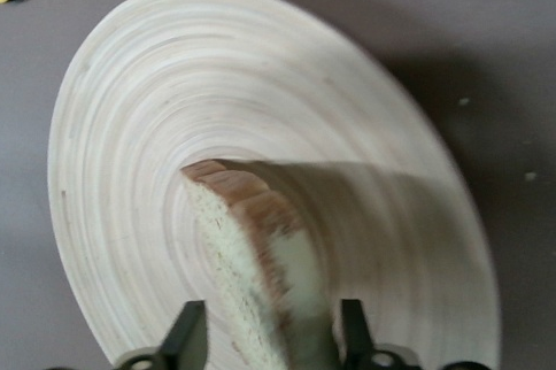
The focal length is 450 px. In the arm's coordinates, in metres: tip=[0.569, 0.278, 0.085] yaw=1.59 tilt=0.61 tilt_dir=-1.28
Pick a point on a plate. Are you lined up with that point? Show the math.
Plate: pixel (218, 78)
Spot straight below the gripper: (272, 322)
Offset right in the image ≈ -0.080 m
Offset up in the image ≈ 0.081 m
Image right, in the arm's axes = (cos(yaw), sin(yaw)) = (cos(1.59), sin(1.59)) = (-0.019, 1.000)
Image up, in the arm's axes = (-sin(yaw), cos(yaw)) = (-1.000, -0.019)
Move = offset right × image right + offset up × image up = -0.080 × (-0.019, 1.000) + 0.081 × (-1.000, -0.019) = (-0.079, -0.082) m
New position = tip + move = (0.569, 0.278) + (-0.079, -0.082) = (0.490, 0.196) m
Distance to move = √((-0.079)² + (-0.082)²) = 0.114 m
Lined up (within 0.02 m)? 0.114 ≥ 0.02, so no
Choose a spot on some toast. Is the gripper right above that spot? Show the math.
Toast: pixel (260, 261)
Spot straight below the gripper: (272, 322)
Offset right in the image ≈ 0.002 m
Offset up in the image ≈ 0.030 m
Image right, in the arm's axes = (cos(yaw), sin(yaw)) = (cos(1.59), sin(1.59)) = (-0.019, 1.000)
Image up, in the arm's axes = (-sin(yaw), cos(yaw)) = (-1.000, -0.019)
Move = offset right × image right + offset up × image up = 0.002 × (-0.019, 1.000) + 0.030 × (-1.000, -0.019) = (-0.030, 0.001) m
New position = tip + move = (0.569, 0.278) + (-0.030, 0.001) = (0.539, 0.279) m
Distance to move = √((-0.030)² + 0.001²) = 0.030 m
Lined up (within 0.02 m)? 0.030 ≥ 0.02, so no
